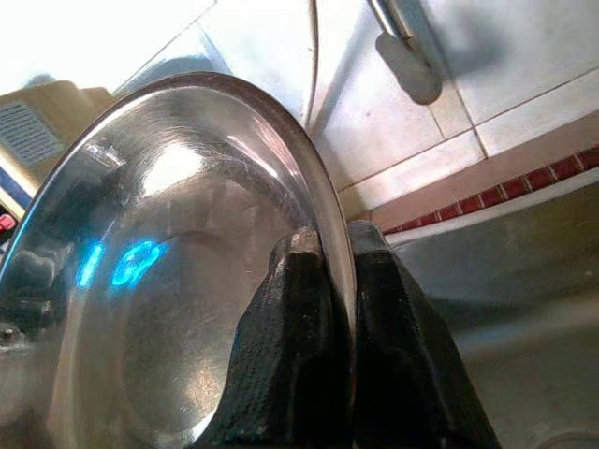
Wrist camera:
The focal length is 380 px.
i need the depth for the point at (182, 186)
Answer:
6.5 in
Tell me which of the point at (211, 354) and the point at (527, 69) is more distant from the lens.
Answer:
The point at (527, 69)
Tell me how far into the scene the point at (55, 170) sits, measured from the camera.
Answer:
6.8 in
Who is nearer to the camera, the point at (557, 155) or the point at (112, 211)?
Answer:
The point at (112, 211)
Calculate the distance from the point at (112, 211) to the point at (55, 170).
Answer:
1.3 in
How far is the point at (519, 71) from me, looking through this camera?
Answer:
13.2 in
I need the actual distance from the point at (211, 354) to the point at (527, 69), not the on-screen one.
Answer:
14.1 in
